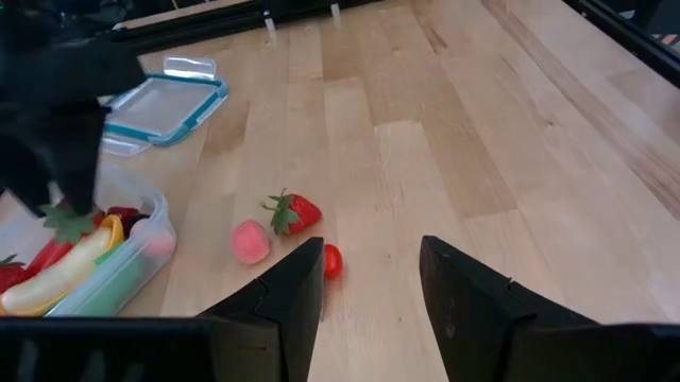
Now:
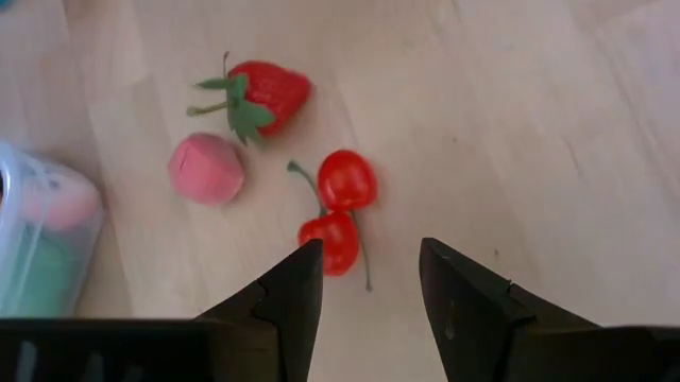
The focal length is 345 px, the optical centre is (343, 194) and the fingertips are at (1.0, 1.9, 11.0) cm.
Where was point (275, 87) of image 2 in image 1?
[304, 208]
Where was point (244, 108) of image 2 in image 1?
[286, 212]
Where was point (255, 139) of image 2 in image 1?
[283, 231]
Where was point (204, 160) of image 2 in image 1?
[254, 233]
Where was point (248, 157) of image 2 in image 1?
[273, 244]
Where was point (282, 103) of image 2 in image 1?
[305, 216]
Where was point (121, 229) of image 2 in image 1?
[176, 267]
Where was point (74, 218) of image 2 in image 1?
[159, 251]
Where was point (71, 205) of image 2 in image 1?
[163, 242]
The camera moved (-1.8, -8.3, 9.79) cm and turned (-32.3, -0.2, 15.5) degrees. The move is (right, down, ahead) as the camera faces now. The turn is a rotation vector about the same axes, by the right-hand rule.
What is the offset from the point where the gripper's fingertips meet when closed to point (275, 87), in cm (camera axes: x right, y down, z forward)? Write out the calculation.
Match in image 1: (304, 208)
Lens distortion: small
With the camera's turn undone = (304, 208) rotated by (32.3, 0.2, -15.5) degrees = (276, 10)
Disparity in y = 10 - 87 = -77 px
Pixels from centre = 10 - 194 = -184 px
Depth = (focal length × move down - pixels from centre × move ahead) / disparity = (345 × (-8.3) - (-184) × 9.79) / (-77) = (-2863.5 - (-1801.36)) / (-77) = -1062.14 / (-77) = 13.8 cm
Right of the camera = (x - centre x) × depth / focal length = (275 - 343) × 13.8 / 345 = -2.7 cm
Down from the camera = (y - centre y) × depth / focal length = (87 - 194) × 13.8 / 345 = -4.3 cm
Offset = (right, down, depth) - fingertips = (-2.7, -4.3, 13.8) - (1.0, 1.9, 11.0) = (-3.7, -6.2, 2.8) cm
Would closing now pinch that exact spot? no
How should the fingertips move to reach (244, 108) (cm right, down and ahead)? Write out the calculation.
Match in image 1: (286, 212)
Lens distortion: small
With the camera's turn undone = (286, 212) rotated by (32.3, 0.2, -15.5) degrees = (259, 21)
Disparity in y = 21 - 108 = -87 px
Pixels from centre = 21 - 194 = -173 px
Depth = (focal length × move down - pixels from centre × move ahead) / disparity = (345 × (-8.3) - (-173) × 9.79) / (-87) = (-2863.5 - (-1693.67)) / (-87) = -1169.83 / (-87) = 13.4 cm
Right of the camera = (x - centre x) × depth / focal length = (244 - 343) × 13.4 / 345 = -3.8 cm
Down from the camera = (y - centre y) × depth / focal length = (108 - 194) × 13.4 / 345 = -3.3 cm
Offset = (right, down, depth) - fingertips = (-3.8, -3.3, 13.4) - (1.0, 1.9, 11.0) = (-4.8, -5.2, 2.4) cm
Would closing now pinch that exact spot? no
